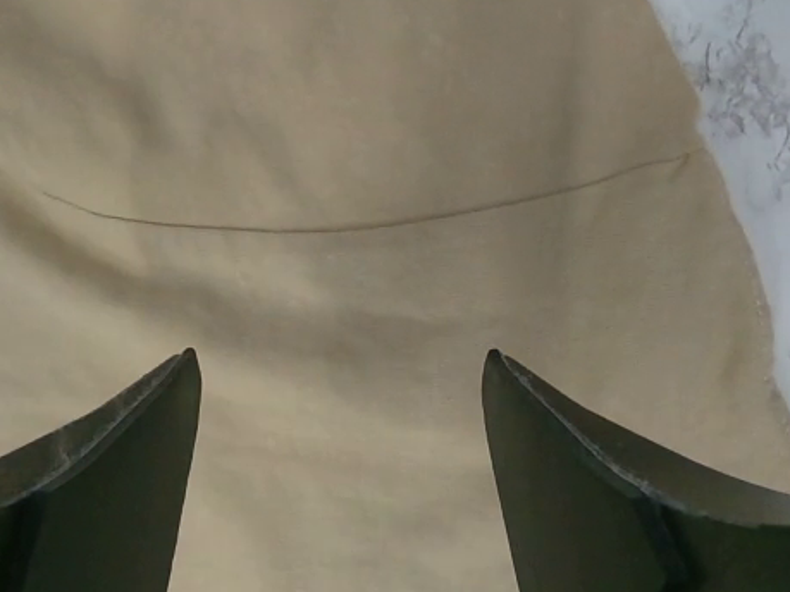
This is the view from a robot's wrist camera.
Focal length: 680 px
Determine how far the end effector tips are from the tan cloth at <338, 129>.
Answer:
I'd put it at 7.3 centimeters.
